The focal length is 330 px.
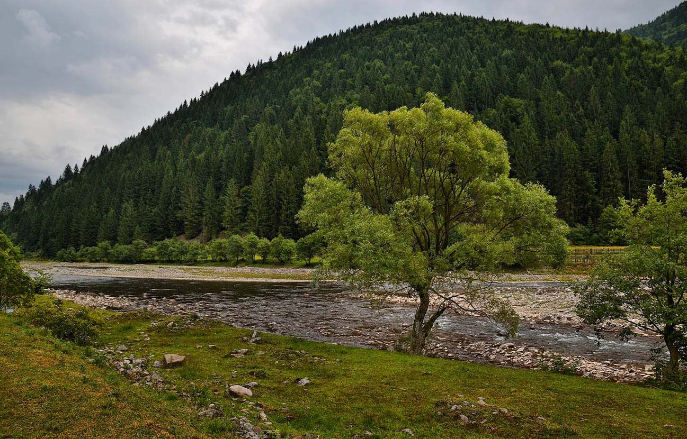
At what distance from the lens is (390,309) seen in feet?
108

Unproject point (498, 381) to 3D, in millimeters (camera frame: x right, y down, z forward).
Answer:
(5779, 6025, 12453)

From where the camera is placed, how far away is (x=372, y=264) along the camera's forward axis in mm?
15188

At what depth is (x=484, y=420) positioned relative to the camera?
8922 millimetres

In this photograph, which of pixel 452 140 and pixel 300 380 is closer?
pixel 300 380

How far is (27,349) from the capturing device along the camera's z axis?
38.4ft

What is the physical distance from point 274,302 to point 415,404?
95.3 ft

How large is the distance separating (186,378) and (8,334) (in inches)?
329

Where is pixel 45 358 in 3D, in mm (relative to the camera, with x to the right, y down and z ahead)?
(-9714, 4537, 10914)

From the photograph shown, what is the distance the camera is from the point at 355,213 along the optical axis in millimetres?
17188

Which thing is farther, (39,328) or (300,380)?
(39,328)

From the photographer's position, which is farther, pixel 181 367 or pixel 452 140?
pixel 452 140

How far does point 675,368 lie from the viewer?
12.8 m

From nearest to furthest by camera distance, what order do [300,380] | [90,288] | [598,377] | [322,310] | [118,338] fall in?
[300,380], [598,377], [118,338], [322,310], [90,288]

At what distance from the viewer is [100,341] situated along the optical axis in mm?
16594

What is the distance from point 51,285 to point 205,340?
56256 mm

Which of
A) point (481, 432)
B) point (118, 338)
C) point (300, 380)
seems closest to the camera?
point (481, 432)

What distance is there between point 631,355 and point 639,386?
7.66 m

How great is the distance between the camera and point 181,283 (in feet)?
195

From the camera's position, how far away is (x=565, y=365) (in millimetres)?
15156

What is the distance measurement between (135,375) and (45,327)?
348 inches

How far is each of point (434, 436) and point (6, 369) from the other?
11.9 metres

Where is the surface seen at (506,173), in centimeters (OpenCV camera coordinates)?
(860, -244, 1762)
